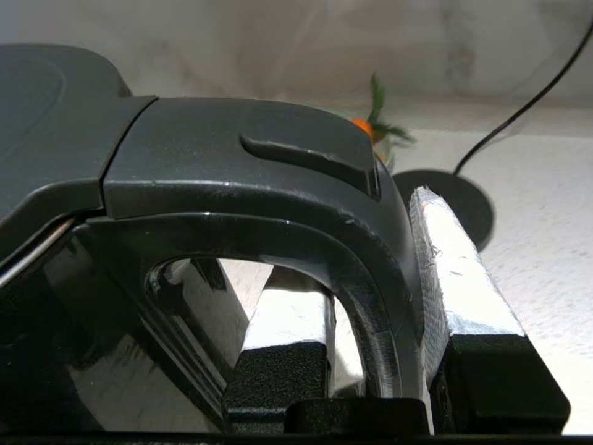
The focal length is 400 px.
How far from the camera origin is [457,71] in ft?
1.690

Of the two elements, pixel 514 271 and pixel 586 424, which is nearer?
pixel 586 424

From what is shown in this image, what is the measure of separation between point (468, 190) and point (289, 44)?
1.007 ft

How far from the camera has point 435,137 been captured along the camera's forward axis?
0.545 meters

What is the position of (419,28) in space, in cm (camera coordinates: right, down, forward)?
(15.2, -24.1, 49.3)

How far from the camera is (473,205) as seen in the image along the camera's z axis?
433 millimetres

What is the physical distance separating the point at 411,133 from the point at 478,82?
108 mm

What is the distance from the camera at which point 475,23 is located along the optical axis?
47.2 centimetres

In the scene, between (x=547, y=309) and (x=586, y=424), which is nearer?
(x=586, y=424)

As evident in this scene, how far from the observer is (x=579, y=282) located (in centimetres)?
36.5

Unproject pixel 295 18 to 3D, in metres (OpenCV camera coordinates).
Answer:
(-0.001, -0.263, 0.526)

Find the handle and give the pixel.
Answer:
(334, 247)

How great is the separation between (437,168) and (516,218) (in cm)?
11.8

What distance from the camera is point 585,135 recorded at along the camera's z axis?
508 millimetres

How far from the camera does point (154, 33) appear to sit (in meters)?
0.388

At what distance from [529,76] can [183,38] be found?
1.377 ft

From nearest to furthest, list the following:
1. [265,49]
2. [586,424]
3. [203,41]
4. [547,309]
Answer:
[586,424]
[547,309]
[203,41]
[265,49]

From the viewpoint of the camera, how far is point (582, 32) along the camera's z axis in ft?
1.464
